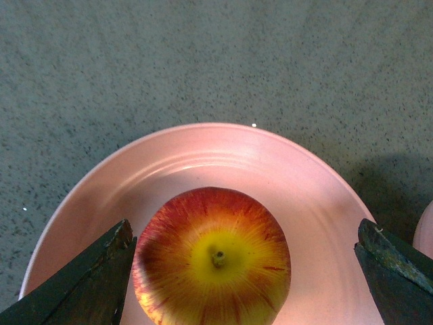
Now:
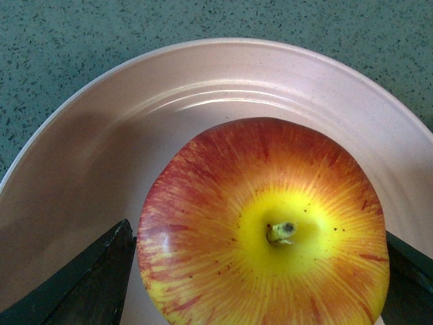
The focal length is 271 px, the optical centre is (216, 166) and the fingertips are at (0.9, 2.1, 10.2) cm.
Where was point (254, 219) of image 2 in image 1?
[201, 250]
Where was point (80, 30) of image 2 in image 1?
[86, 122]
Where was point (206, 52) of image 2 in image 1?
[178, 135]
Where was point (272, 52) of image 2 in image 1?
[225, 130]
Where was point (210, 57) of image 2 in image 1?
[181, 137]
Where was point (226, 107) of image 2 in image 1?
[197, 170]
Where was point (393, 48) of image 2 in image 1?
[322, 112]
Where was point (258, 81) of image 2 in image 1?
[218, 150]
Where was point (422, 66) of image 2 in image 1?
[345, 123]
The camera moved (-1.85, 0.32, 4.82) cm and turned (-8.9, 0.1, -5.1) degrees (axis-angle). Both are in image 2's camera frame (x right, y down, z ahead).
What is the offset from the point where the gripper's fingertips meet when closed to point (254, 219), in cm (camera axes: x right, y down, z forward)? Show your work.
In image 1: (201, 250)
Lens distortion: small
Corrected for the turn = (201, 250) rotated by (8.9, -0.1, 5.1) degrees = (196, 204)
Parallax in x = 196 − 254 = -58 px
Pixels from centre = 196 − 216 = -20 px
Depth = (focal length × move right − pixels from centre × move ahead) ÷ parallax = (271 × (-1.85) − (-20) × 4.82) ÷ (-58) = (-501.35 − (-96.4)) ÷ (-58) = -404.95 ÷ (-58) = 7.0 cm
Right of the camera = (x − centre x) × depth ÷ focal length = (254 − 216) × 7.0 ÷ 271 = 1.0 cm
Down from the camera = (y − centre y) × depth ÷ focal length = (219 − 166) × 7.0 ÷ 271 = 1.4 cm
From the fingertips = (right, down, depth) − fingertips = (1.0, 1.4, 7.0) − (0.9, 2.1, 10.2) = (0.1, -0.7, -3.2) cm
Would the fingertips close on that exact spot? no
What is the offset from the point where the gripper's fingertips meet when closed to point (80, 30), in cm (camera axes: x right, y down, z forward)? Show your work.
In image 1: (86, 122)
Lens distortion: small
Corrected for the turn = (86, 122) rotated by (8.9, -0.1, 5.1) degrees = (86, 65)
Parallax in y = 65 − 30 = 35 px
Pixels from centre = 65 − 166 = -101 px
Depth = (focal length × move down − pixels from centre × move ahead) ÷ parallax = (271 × 0.32 − (-101) × 4.82) ÷ 35 = (86.72 − (-486.82)) ÷ 35 = 573.54 ÷ 35 = 16.4 cm
Right of the camera = (x − centre x) × depth ÷ focal length = (80 − 216) × 16.4 ÷ 271 = -8.2 cm
Down from the camera = (y − centre y) × depth ÷ focal length = (30 − 166) × 16.4 ÷ 271 = -8.2 cm
From the fingertips = (right, down, depth) − fingertips = (-8.2, -8.2, 16.4) − (0.9, 2.1, 10.2) = (-9.1, -10.3, 6.2) cm
Would the fingertips close on that exact spot? no
